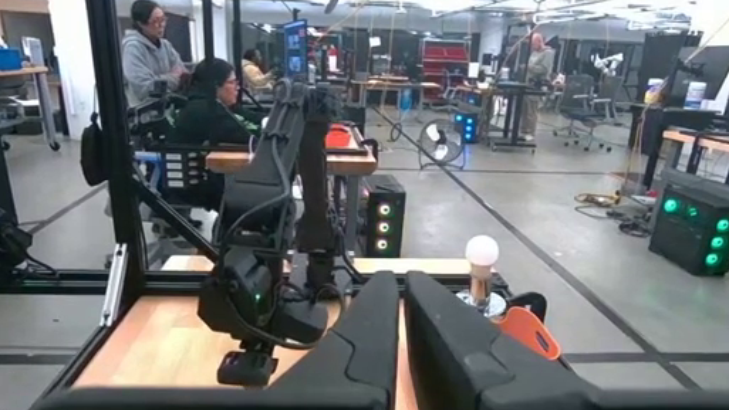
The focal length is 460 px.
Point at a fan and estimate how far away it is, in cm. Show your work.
Pixel: (439, 136)
Opposite edges: (438, 119), (442, 164)
Apparent span = √((442 - 438)² + (164 - 119)²) = 45 px
Real span ≈ 55.2 cm
Depth = focal length · real span / apparent span = 460 · 55.2 / 45 = 564.3 cm
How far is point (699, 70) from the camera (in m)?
3.404
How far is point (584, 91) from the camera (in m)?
5.312
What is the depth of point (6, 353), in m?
2.055
